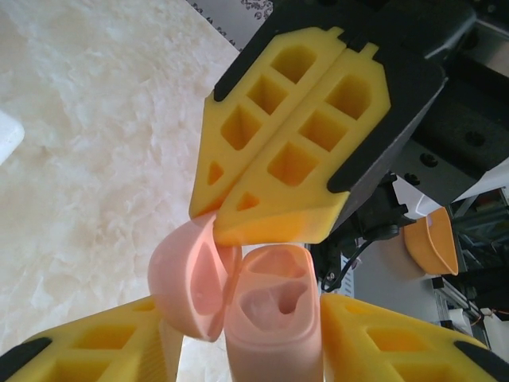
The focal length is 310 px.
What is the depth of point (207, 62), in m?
0.497
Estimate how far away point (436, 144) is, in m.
0.113
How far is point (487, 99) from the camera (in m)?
0.095
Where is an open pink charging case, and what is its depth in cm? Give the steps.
Pixel: (274, 318)
Endpoints: (154, 297), (318, 297)
Size in the image = 318 - 154 = 164 px
True size ≈ 3.7 cm
Distance = focal length · true size / size in the image = 310 · 3.7 / 164 = 7.0 cm
